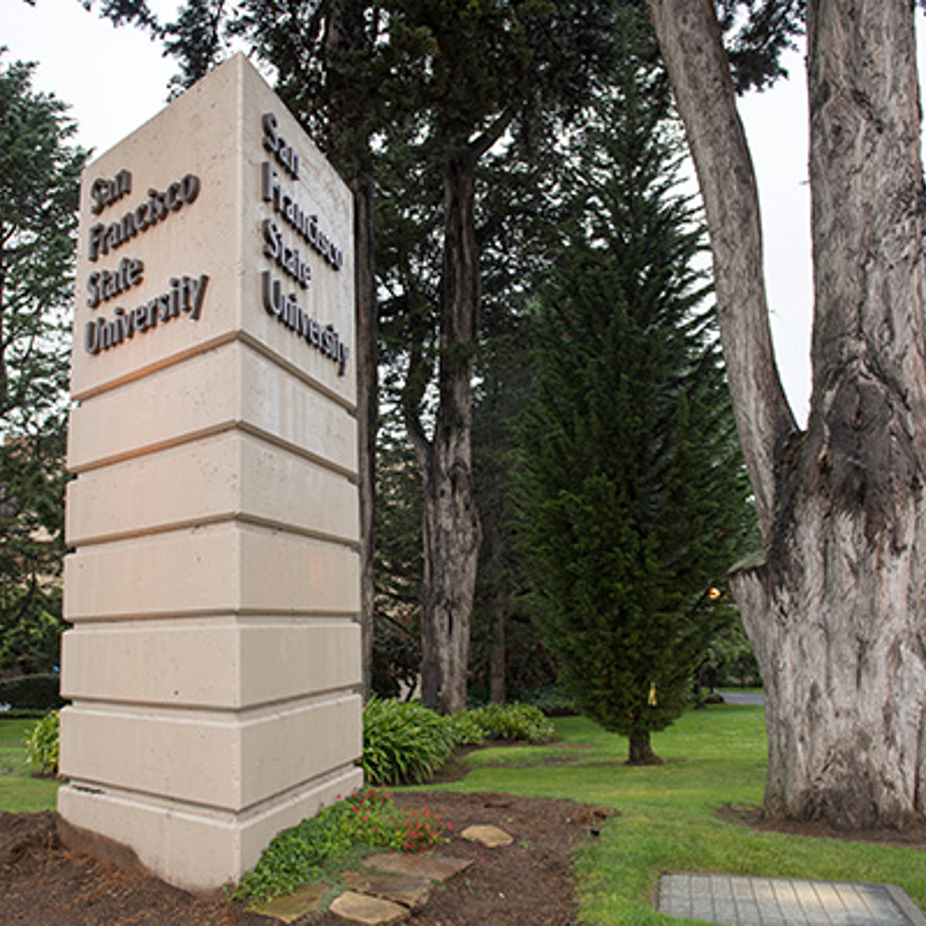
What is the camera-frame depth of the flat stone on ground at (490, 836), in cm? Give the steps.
Opposite edges: (465, 828), (511, 844)
Physical size across the view: about 30.2 cm
Size in pixels = sqrt((511 - 465)^2 + (844 - 828)^2) = 49 px
Focal length: about 830 px
Distance = focal length * physical size / size in pixels = 830 * 30.2 / 49 = 511.6 cm
